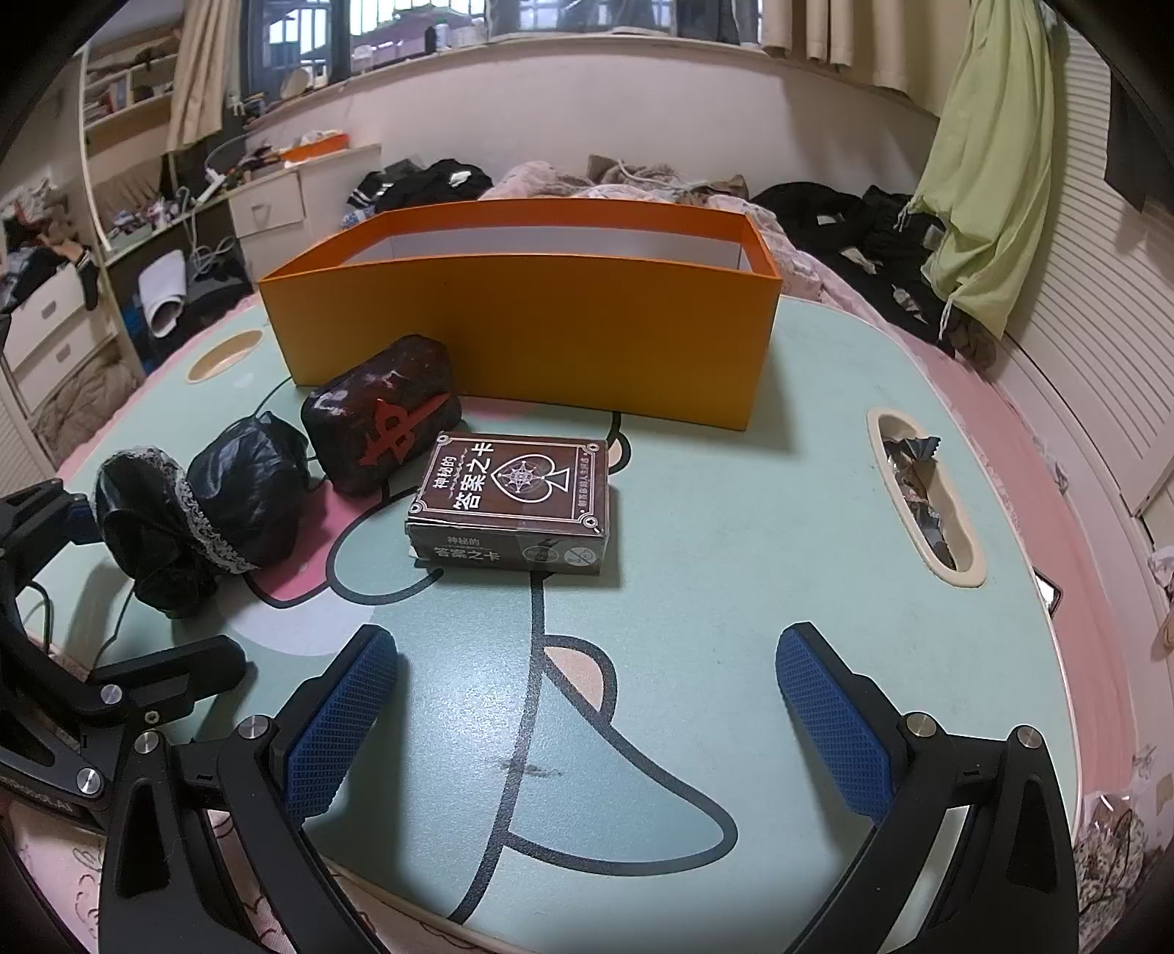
<question>width of the brown card box at (x=507, y=501) (cm)? No need to be exact.</question>
<answer>Around 6 centimeters across.</answer>
<question>Based on this photo, what's the distance between the brown card box at (x=507, y=501) and the orange box at (x=588, y=303) (cm)? No need to be exact.</question>
<answer>About 8 centimeters.</answer>
